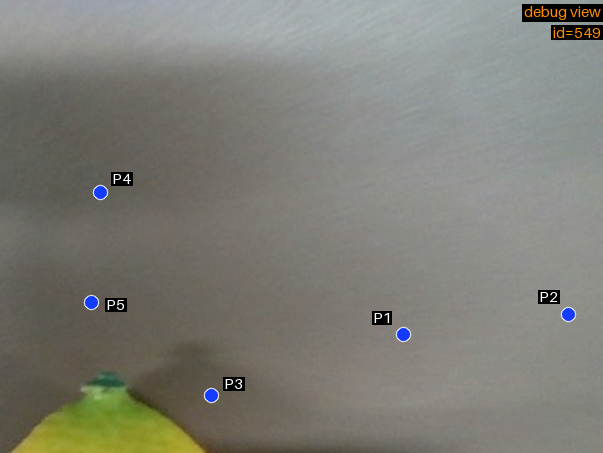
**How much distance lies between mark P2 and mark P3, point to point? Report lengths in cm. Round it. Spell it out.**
Eight centimetres

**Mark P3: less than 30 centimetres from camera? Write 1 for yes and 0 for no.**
1

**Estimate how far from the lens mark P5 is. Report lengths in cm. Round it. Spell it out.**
Fourteen centimetres

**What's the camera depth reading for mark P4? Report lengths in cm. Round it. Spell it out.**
Fourteen centimetres

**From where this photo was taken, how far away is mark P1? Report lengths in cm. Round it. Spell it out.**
Sixteen centimetres

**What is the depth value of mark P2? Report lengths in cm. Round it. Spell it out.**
Sixteen centimetres

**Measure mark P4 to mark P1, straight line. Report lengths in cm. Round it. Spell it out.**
Seven centimetres

